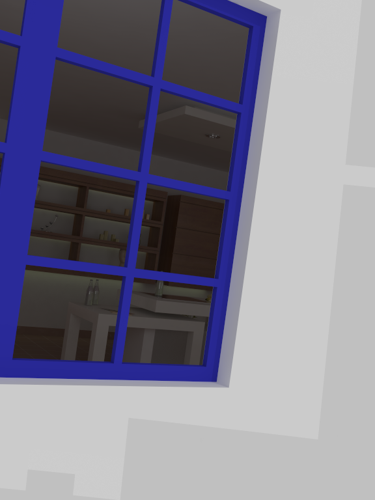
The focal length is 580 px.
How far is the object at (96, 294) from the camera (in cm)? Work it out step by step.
Edge pixels: (97, 279), (95, 305)
Real span ≈ 23.8 cm
Span in pixels = sqrt((97 - 95)^2 + (305 - 279)^2) = 26 px
Distance from the camera = focal length * real span / span in pixels = 580 * 23.8 / 26 = 530.9 cm
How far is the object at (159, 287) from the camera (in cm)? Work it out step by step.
Edge pixels: (160, 280), (158, 296)
Real span ≈ 15.4 cm
Span in pixels = sqrt((160 - 158)^2 + (296 - 280)^2) = 16 px
Distance from the camera = focal length * real span / span in pixels = 580 * 15.4 / 16 = 558.2 cm
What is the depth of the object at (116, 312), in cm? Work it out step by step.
Edge pixels: (109, 311), (131, 314)
Real span ≈ 19.2 cm
Span in pixels = sqrt((131 - 109)^2 + (314 - 311)^2) = 22 px
Distance from the camera = focal length * real span / span in pixels = 580 * 19.2 / 22 = 506.2 cm
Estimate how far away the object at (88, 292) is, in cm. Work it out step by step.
Edge pixels: (91, 279), (88, 305)
Real span ≈ 23.4 cm
Span in pixels = sqrt((91 - 88)^2 + (305 - 279)^2) = 26 px
Distance from the camera = focal length * real span / span in pixels = 580 * 23.4 / 26 = 522.0 cm
